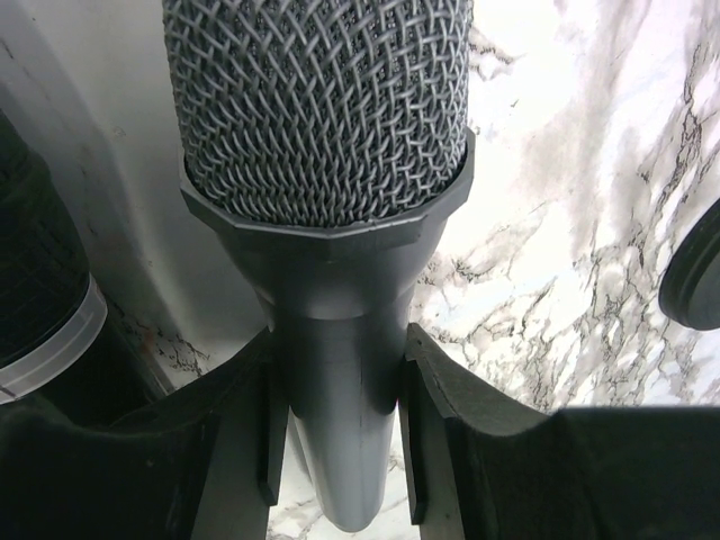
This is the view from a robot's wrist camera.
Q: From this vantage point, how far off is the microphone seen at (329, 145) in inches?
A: 2.6
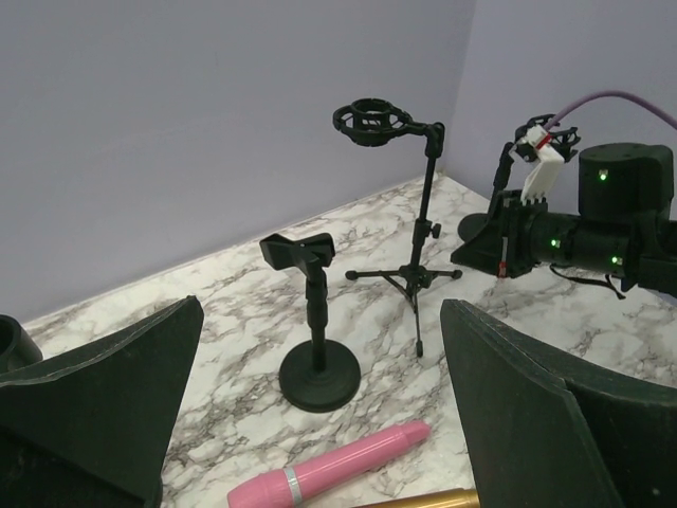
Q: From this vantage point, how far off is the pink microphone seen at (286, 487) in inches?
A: 16.4
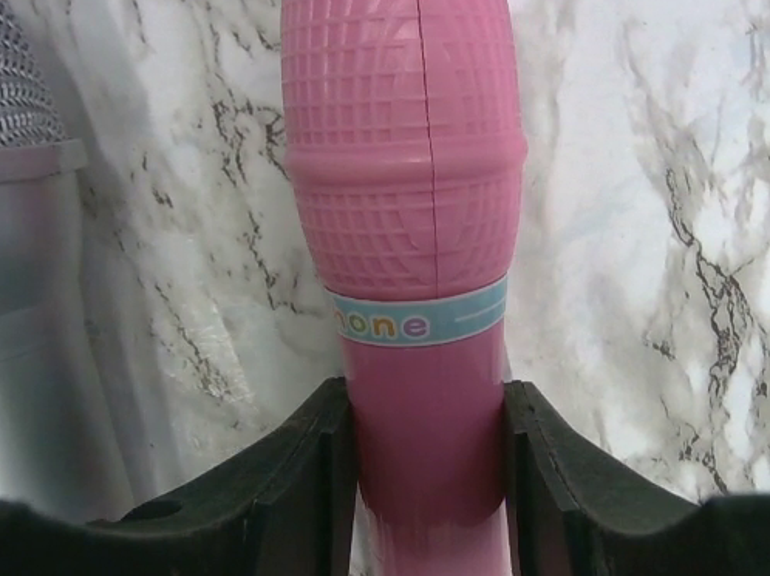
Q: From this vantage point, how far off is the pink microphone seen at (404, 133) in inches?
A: 3.6
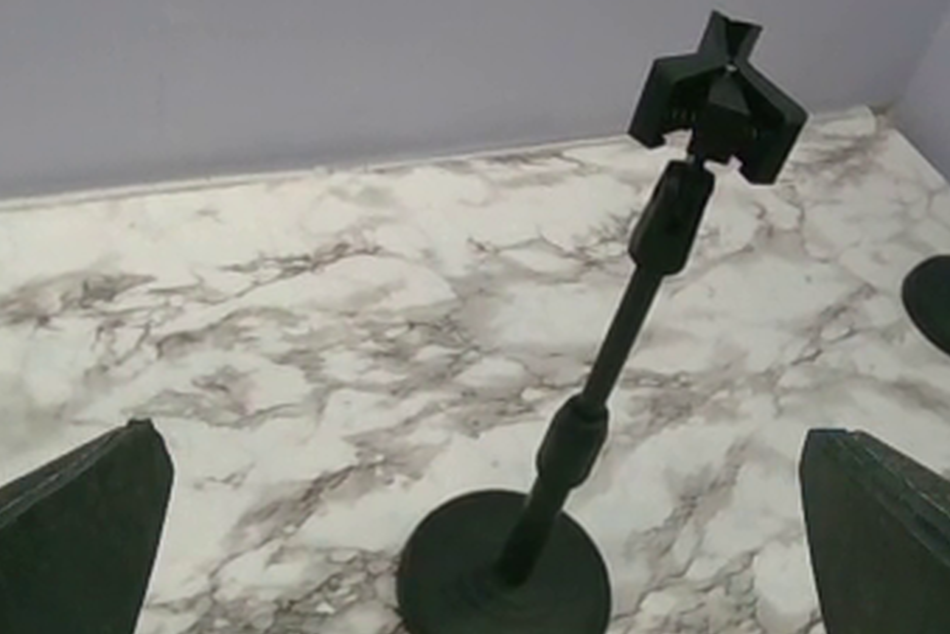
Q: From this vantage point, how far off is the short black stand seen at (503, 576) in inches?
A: 21.3
